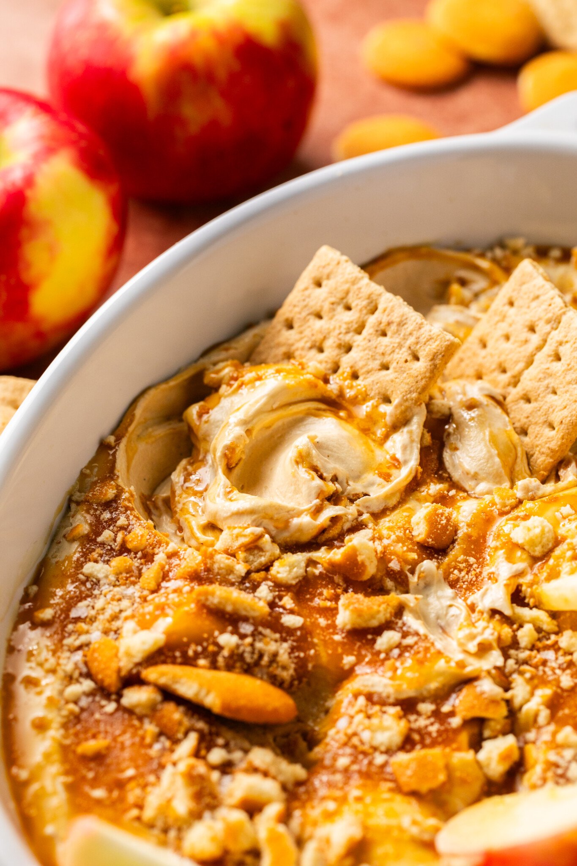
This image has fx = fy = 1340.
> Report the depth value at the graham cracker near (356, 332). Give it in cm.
~39.3 cm
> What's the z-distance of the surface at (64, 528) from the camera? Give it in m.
~0.363 m
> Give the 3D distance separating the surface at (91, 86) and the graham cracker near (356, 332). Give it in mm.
~142 mm
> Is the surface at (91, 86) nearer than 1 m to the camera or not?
yes
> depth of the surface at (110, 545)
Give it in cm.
~35.7 cm
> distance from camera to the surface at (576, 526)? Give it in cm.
~35.6 cm
